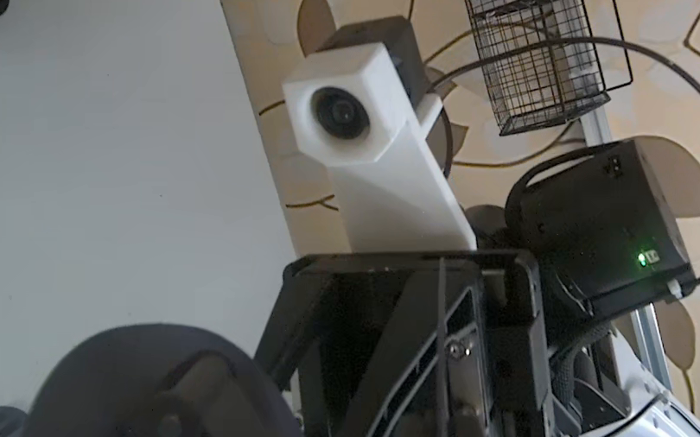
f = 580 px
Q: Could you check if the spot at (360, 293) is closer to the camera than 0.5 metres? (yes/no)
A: yes
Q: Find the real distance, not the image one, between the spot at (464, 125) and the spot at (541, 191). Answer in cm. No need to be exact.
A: 47 centimetres
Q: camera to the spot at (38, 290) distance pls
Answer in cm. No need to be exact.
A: 47 centimetres
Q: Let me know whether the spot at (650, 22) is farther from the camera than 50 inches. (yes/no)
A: no
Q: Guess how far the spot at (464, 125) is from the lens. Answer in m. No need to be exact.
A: 0.75 metres
